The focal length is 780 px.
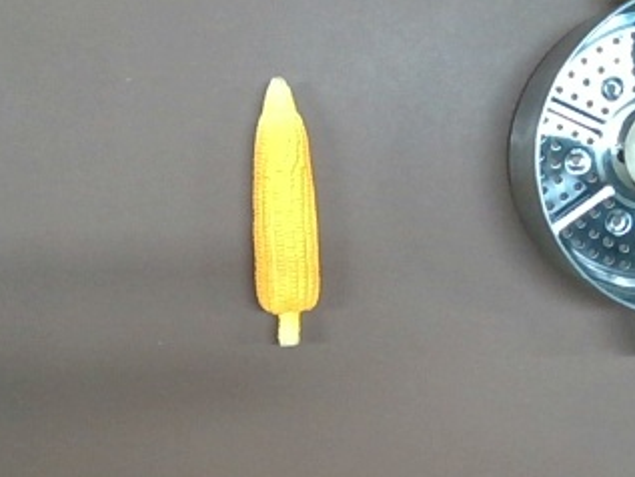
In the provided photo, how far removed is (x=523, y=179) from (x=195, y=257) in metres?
0.264

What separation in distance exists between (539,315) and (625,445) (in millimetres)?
138

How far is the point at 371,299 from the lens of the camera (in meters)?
0.634

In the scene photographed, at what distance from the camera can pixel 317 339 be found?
2.093 ft

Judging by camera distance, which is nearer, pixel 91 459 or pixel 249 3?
pixel 249 3

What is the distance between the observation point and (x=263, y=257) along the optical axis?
0.597m

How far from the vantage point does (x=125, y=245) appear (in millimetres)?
631

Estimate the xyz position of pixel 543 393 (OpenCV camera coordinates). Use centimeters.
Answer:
(18.9, 13.0, 64.1)

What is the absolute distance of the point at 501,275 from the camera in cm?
63.0

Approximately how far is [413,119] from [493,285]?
0.149 meters

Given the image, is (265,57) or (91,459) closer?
(265,57)

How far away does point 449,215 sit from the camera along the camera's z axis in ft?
2.049

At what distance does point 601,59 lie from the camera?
0.609 metres

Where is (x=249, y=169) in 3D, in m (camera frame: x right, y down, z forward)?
(-0.055, -0.054, 0.622)

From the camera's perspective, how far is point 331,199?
0.624 m

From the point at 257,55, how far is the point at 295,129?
71mm

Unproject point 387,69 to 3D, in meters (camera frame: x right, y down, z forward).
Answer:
(0.054, -0.130, 0.611)

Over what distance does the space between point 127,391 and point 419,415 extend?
0.247 m

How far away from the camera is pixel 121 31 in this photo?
0.610m

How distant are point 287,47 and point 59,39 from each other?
0.178 meters

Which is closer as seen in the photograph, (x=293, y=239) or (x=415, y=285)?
(x=293, y=239)
